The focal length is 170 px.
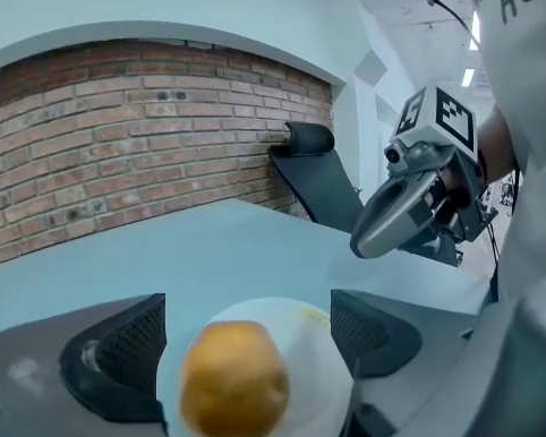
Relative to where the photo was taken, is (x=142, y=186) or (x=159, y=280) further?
(x=142, y=186)

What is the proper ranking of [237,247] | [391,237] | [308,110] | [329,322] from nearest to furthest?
[391,237] → [329,322] → [237,247] → [308,110]

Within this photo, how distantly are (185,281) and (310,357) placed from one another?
0.201m

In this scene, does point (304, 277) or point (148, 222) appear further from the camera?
point (148, 222)

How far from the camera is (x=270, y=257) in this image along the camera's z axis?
0.298 m

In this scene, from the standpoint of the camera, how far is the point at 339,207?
82.8cm

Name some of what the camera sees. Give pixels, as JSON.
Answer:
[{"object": "food", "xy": [233, 385]}, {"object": "plate", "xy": [321, 369]}]

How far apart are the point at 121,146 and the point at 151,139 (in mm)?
106

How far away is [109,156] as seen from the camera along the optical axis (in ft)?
1.296

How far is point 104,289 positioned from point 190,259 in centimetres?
16.2

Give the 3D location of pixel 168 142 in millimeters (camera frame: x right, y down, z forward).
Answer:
(-378, -281, 519)

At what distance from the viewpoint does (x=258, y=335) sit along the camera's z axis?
105 millimetres

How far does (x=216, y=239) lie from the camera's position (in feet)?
1.212

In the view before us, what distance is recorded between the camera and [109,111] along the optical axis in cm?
35.3

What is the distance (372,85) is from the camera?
1.095m

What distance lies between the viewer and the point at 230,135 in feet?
2.221

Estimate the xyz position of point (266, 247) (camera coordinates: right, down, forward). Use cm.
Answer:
(-1.2, 5.7, 33.2)

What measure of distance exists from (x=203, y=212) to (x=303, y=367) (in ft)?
1.786
